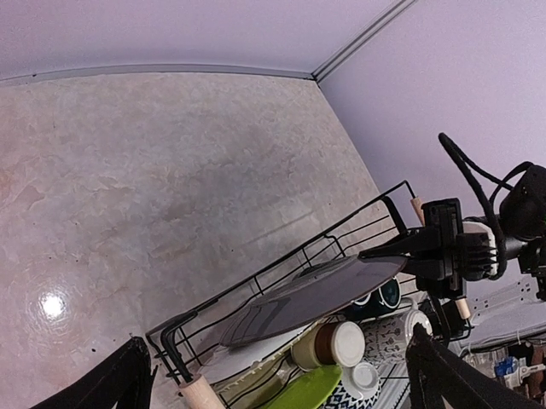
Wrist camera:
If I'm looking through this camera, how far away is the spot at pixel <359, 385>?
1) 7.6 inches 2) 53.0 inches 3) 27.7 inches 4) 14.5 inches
4) 14.5 inches
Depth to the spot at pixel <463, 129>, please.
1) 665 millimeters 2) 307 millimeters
1) 665 millimeters
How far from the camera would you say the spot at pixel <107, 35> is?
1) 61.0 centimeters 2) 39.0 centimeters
2) 39.0 centimeters
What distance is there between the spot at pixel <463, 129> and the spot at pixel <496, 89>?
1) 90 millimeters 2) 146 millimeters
2) 146 millimeters
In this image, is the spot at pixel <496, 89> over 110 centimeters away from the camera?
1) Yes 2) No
2) No
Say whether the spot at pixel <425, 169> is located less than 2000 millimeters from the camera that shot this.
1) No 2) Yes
2) Yes
